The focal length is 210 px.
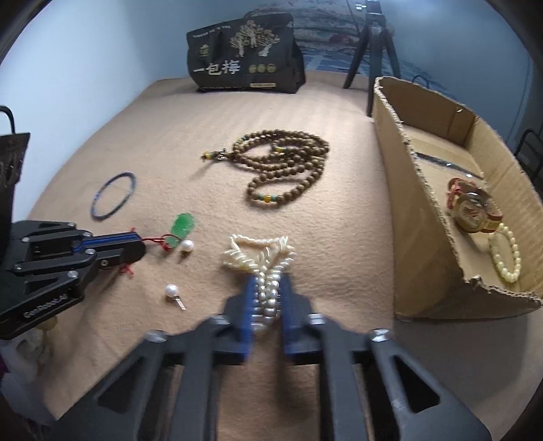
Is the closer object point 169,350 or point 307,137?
point 169,350

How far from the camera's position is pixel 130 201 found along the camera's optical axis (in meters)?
0.182

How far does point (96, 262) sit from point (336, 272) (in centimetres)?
16.3

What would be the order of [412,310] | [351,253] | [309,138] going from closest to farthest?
[412,310] < [351,253] < [309,138]

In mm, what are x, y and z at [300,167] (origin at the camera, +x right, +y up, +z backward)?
(27, 47, -164)

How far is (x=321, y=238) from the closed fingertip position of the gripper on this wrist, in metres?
0.045

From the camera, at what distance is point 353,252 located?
4.99 inches

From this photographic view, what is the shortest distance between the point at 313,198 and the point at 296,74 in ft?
0.901

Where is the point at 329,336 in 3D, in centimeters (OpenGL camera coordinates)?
(2.3, -4.1, -6.8)

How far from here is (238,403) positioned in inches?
3.23

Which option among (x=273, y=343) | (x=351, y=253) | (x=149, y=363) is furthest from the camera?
(x=351, y=253)

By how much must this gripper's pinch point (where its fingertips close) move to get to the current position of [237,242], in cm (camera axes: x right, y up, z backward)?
(-2.1, 2.6, -1.0)

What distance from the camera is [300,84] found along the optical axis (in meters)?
0.318

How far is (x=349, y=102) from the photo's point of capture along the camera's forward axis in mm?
271

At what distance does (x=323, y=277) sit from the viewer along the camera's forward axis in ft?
0.394

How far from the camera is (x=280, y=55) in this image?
25.7cm

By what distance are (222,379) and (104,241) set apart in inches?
4.96

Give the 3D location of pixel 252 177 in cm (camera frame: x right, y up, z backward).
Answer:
(-1.3, 4.2, -17.7)

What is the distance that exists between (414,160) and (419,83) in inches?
28.78

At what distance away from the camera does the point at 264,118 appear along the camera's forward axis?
245mm

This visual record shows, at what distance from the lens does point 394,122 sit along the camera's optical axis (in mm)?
108

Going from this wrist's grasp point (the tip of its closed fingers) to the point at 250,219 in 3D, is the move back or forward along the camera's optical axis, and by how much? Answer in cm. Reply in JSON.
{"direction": "forward", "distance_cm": 2.2}

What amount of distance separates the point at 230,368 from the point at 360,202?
145mm

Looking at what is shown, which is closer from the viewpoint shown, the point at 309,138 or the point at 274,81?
the point at 309,138

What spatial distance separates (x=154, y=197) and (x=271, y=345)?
0.164m

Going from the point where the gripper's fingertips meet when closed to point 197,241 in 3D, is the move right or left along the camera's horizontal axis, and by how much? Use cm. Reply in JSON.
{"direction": "left", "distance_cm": 5.1}

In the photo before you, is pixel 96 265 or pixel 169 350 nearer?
pixel 169 350
